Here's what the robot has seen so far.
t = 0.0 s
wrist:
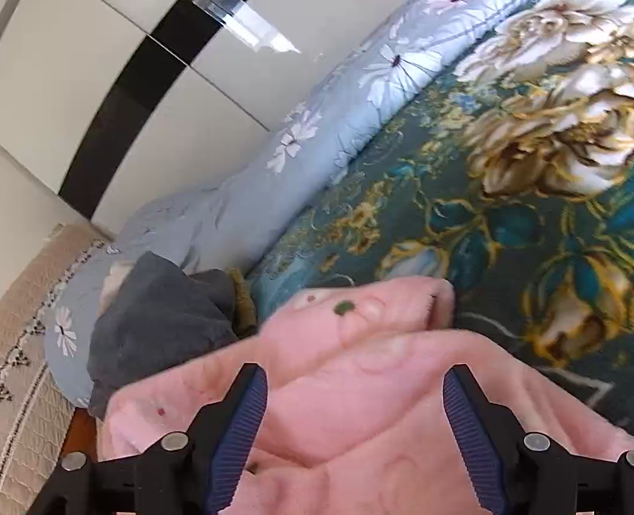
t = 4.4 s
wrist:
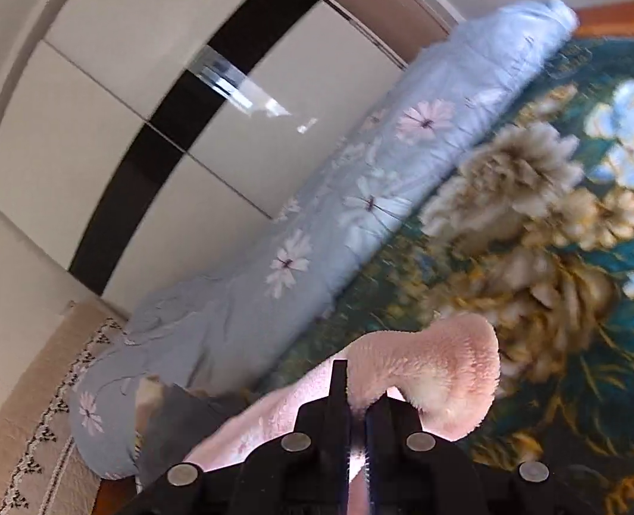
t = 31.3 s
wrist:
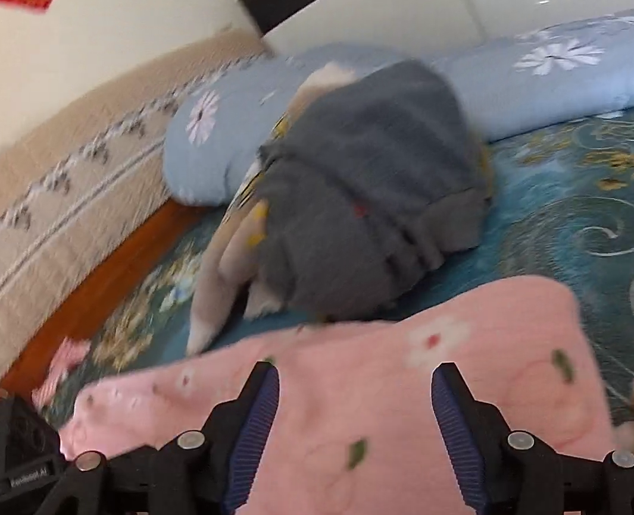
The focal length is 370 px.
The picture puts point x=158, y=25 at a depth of 1.343 m.
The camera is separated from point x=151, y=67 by 1.191 m.
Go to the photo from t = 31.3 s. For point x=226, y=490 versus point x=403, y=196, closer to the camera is point x=226, y=490.
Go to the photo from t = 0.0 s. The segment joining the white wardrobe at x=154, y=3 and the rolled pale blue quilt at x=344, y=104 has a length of 1.500 m.
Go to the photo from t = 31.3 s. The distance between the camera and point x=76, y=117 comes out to 0.963 m.
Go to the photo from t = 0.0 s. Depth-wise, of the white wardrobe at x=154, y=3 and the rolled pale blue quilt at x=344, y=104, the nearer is the rolled pale blue quilt.
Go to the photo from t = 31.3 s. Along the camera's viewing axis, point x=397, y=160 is 0.298 m out.
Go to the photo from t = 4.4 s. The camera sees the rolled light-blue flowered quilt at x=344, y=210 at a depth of 0.725 m.
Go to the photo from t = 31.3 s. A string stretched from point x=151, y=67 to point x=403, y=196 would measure 1.347 m.
